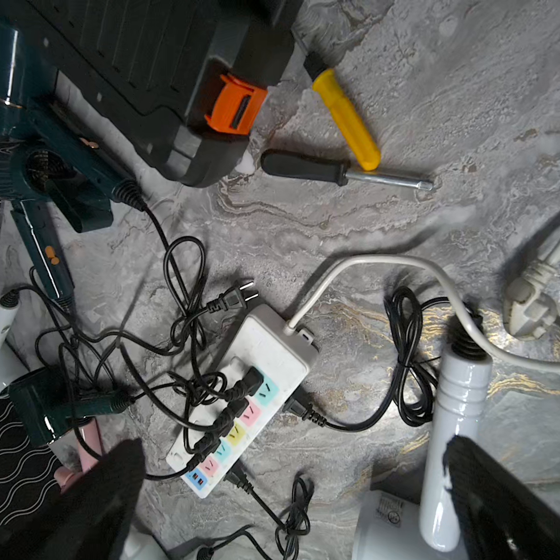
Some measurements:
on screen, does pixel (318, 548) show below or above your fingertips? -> below
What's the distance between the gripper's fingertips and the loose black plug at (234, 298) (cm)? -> approx 23.7 cm
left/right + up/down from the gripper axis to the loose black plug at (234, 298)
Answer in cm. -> left by 6.6 cm, then down by 7.2 cm
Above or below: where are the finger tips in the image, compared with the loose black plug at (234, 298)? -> below
